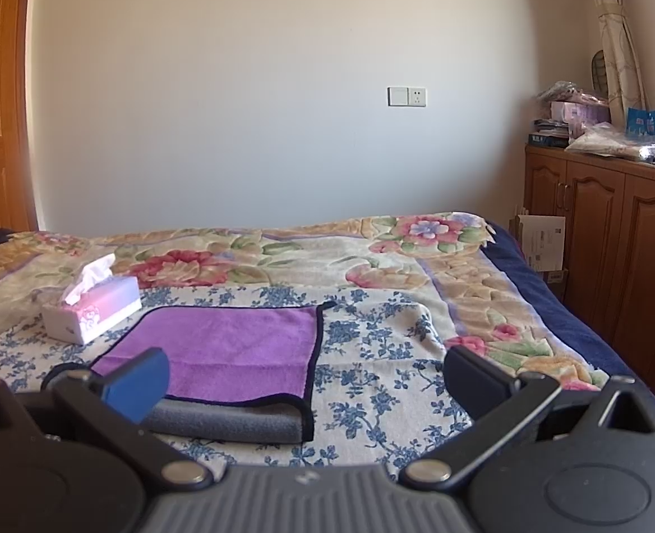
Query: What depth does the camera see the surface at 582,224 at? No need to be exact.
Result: 1.3 metres.
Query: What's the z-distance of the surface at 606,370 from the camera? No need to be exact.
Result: 0.5 metres.
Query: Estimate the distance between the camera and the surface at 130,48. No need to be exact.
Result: 1.6 metres.
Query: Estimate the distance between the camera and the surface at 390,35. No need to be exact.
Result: 1.6 metres.
